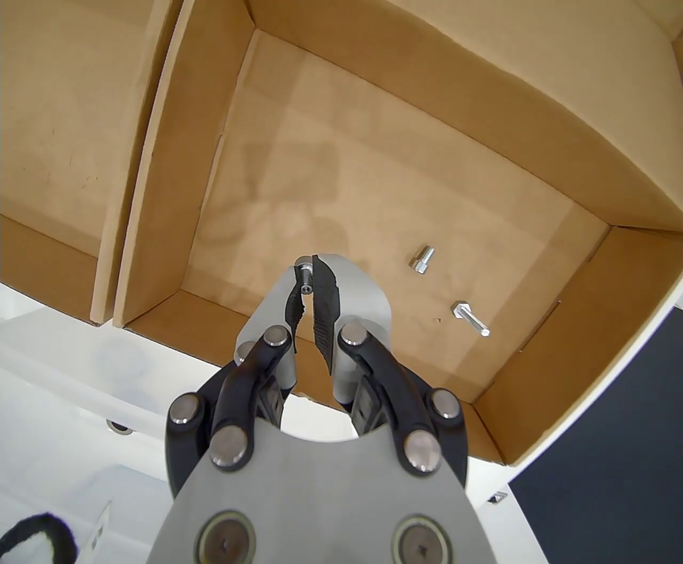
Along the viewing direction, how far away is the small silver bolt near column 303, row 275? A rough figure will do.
Looks like 13 centimetres.
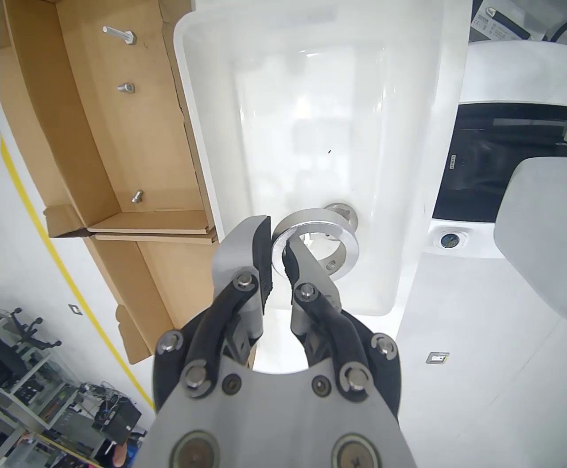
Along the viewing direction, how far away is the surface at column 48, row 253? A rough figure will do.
Looks like 154 centimetres.
